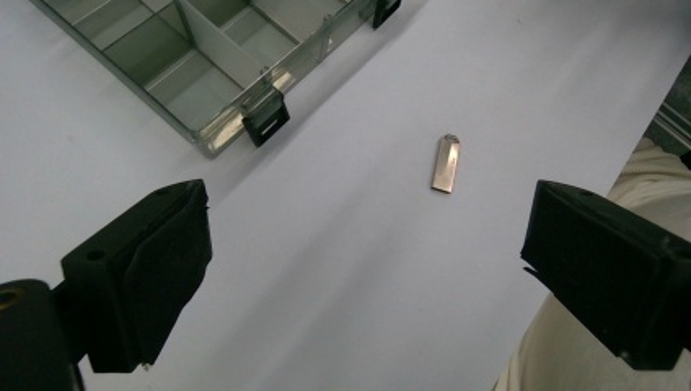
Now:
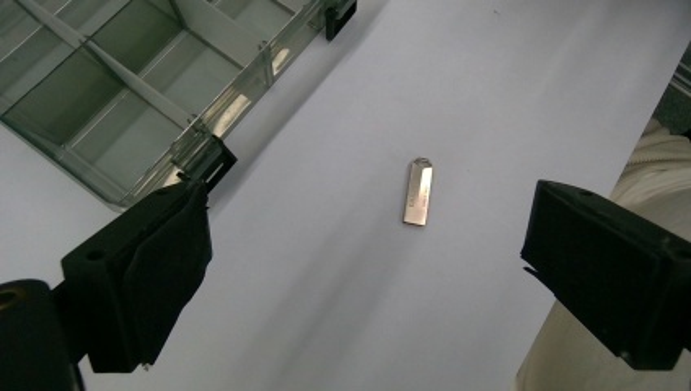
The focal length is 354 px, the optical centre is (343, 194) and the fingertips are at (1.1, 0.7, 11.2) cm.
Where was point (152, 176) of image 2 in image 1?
[227, 113]
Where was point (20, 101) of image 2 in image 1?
[119, 40]
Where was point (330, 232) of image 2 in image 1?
[366, 189]
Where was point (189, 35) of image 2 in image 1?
[253, 11]
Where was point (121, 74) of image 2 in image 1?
[202, 29]
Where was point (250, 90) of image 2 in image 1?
[306, 60]
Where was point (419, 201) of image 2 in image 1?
[447, 171]
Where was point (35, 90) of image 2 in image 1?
[132, 32]
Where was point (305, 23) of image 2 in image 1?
[357, 11]
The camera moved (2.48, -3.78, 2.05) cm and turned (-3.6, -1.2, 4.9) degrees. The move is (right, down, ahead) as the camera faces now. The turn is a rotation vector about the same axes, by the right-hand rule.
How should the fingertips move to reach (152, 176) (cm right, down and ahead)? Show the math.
In image 1: (227, 113)
Lens distortion: small
Corrected for the turn = (227, 113) rotated by (3.6, 1.2, -4.9) degrees = (226, 100)
Parallax in y = 100 − 176 = -76 px
Pixels from centre = 100 − 194 = -94 px
Depth = (focal length × move down − pixels from centre × move ahead) / parallax = (354 × (-3.78) − (-94) × 2.05) / (-76) = (-1338.12 − (-192.7)) / (-76) = -1145.42 / (-76) = 15.1 cm
Right of the camera = (x − centre x) × depth / focal length = (152 − 343) × 15.1 / 354 = -8.1 cm
Down from the camera = (y − centre y) × depth / focal length = (176 − 194) × 15.1 / 354 = -0.8 cm
From the fingertips = (right, down, depth) − fingertips = (-8.1, -0.8, 15.1) − (1.1, 0.7, 11.2) = (-9.2, -1.5, 3.9) cm
If I closed now, would that point be between the fingertips? no
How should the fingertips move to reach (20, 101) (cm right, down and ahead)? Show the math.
In image 1: (119, 40)
Lens distortion: small
Corrected for the turn = (119, 40) rotated by (3.6, 1.2, -4.9) degrees = (110, 35)
Parallax in x = 110 − 20 = 90 px
Pixels from centre = 110 − 343 = -233 px
Depth = (focal length × move right − pixels from centre × move ahead) / parallax = (354 × 2.48 − (-233) × 2.05) / 90 = (877.92 − (-477.65)) / 90 = 1355.57 / 90 = 15.1 cm
Right of the camera = (x − centre x) × depth / focal length = (20 − 343) × 15.1 / 354 = -13.8 cm
Down from the camera = (y − centre y) × depth / focal length = (101 − 194) × 15.1 / 354 = -4.0 cm
From the fingertips = (right, down, depth) − fingertips = (-13.8, -4.0, 15.1) − (1.1, 0.7, 11.2) = (-14.9, -4.7, 3.9) cm
If I closed now, would that point be between the fingertips? no
